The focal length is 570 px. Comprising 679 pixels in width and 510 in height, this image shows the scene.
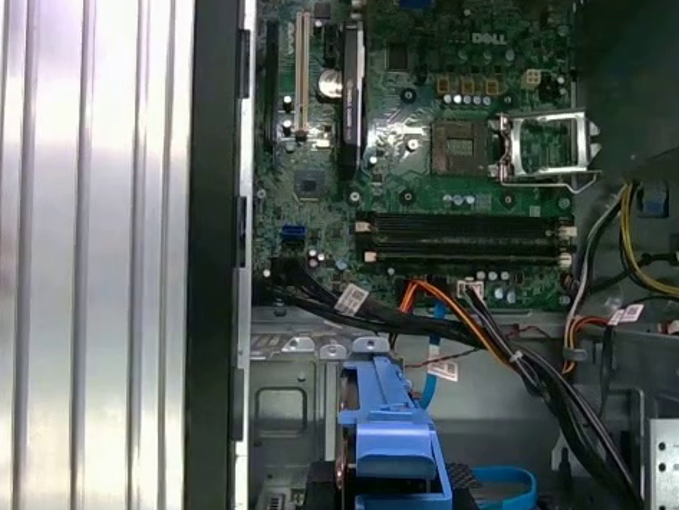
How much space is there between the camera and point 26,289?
411mm

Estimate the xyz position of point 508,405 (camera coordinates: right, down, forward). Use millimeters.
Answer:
(129, 115, 428)

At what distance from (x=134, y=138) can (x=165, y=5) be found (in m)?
0.104

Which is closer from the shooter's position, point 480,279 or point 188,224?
point 188,224

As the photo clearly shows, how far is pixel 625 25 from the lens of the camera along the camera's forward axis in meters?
0.372

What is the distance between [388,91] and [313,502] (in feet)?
1.120

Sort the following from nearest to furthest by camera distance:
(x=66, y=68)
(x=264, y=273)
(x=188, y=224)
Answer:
(x=188, y=224)
(x=264, y=273)
(x=66, y=68)

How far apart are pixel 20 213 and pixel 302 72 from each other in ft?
0.745

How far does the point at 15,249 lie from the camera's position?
0.412 meters

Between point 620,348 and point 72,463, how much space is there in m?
0.382

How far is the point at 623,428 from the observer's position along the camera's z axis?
35.2cm

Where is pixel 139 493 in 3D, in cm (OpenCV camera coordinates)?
(-14.3, 17.1, 40.3)

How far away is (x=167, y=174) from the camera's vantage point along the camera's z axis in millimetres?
423

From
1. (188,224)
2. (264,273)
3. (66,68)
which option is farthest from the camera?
(66,68)

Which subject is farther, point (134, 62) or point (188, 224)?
point (134, 62)

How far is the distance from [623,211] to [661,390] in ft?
0.473

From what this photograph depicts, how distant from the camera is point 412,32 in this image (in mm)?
424

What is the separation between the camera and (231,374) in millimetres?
247

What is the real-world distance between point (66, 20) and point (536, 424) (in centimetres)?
46.5

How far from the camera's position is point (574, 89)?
0.431m

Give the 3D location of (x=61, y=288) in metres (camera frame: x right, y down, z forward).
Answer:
(-0.201, 0.024, 0.412)

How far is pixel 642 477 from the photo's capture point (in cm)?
28.6
